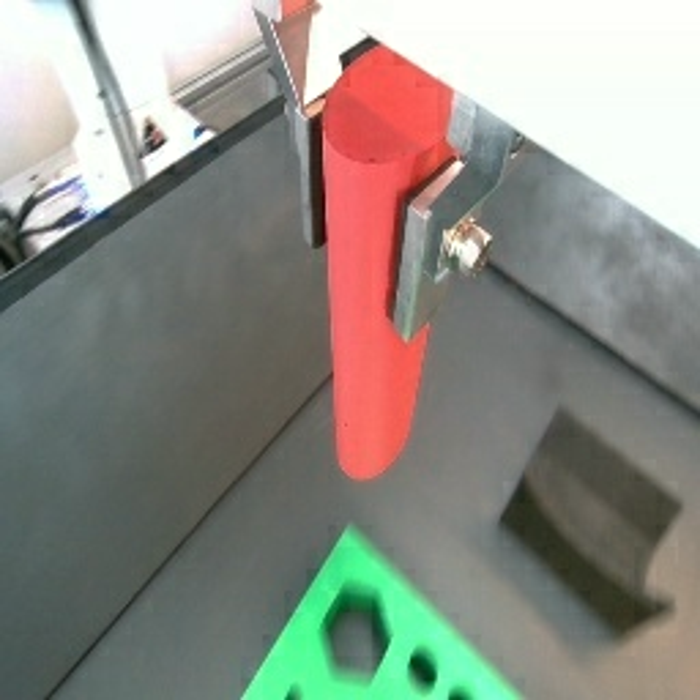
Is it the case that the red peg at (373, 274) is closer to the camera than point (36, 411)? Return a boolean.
true
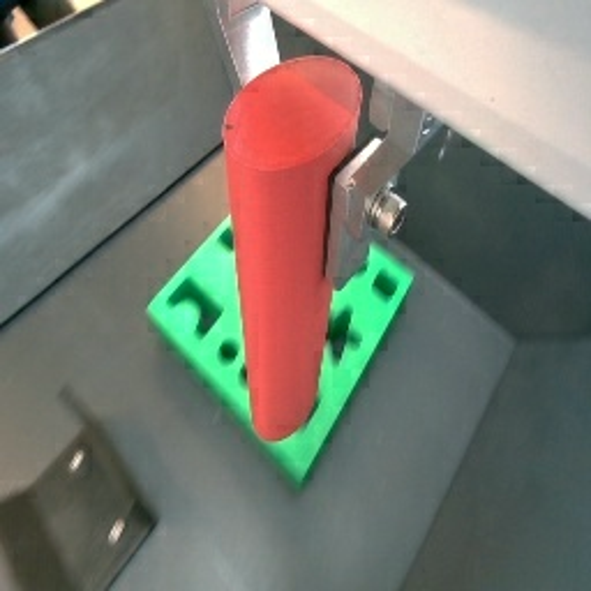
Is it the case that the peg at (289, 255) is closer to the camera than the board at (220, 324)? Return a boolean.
true
